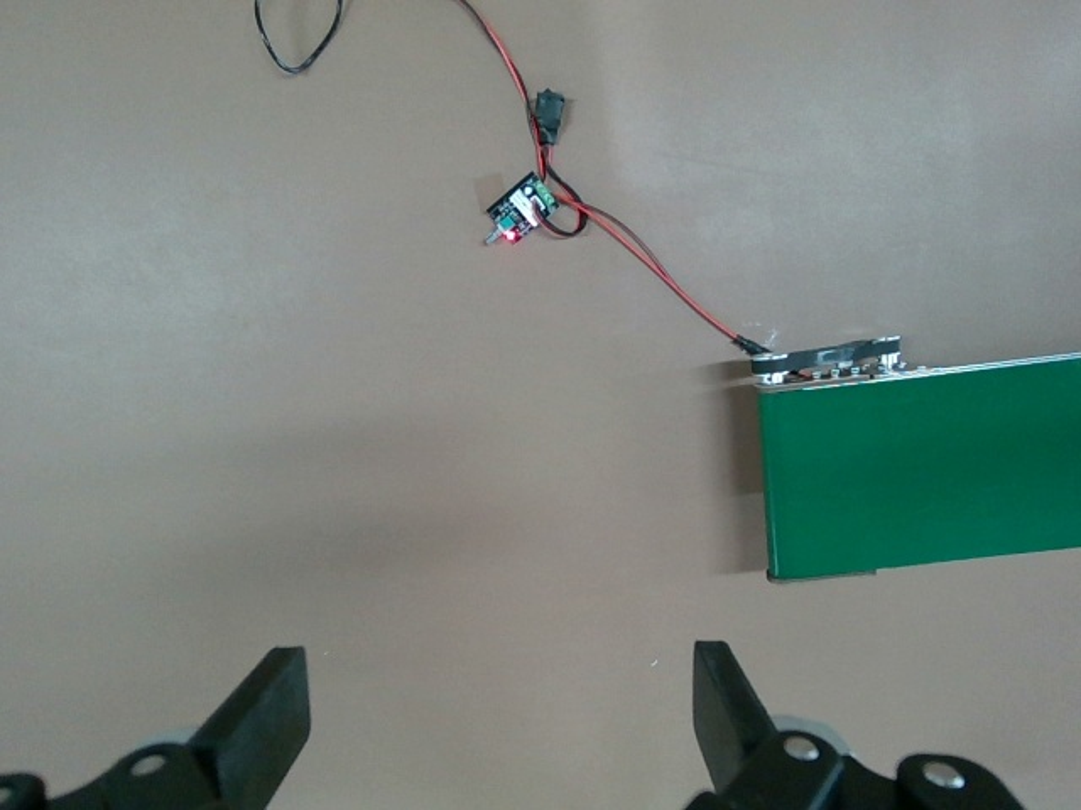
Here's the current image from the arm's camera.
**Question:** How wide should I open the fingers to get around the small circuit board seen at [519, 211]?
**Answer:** 3.3 centimeters.

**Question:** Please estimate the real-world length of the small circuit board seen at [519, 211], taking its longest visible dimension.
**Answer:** 6.3 centimeters.

